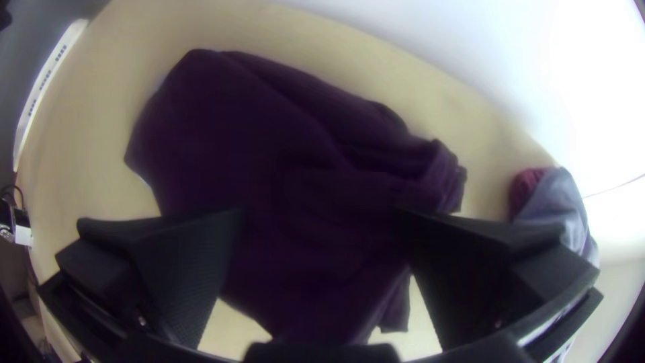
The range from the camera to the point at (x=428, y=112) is 23.2 centimetres.
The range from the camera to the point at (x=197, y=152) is 13.8 centimetres.
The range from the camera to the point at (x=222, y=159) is 13.4 centimetres.
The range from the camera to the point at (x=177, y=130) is 14.1 centimetres.
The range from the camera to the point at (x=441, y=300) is 6.2 centimetres.
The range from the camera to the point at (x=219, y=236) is 7.7 centimetres.
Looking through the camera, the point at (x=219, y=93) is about 14.2 centimetres away.
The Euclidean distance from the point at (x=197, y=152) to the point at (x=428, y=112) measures 22.6 centimetres.
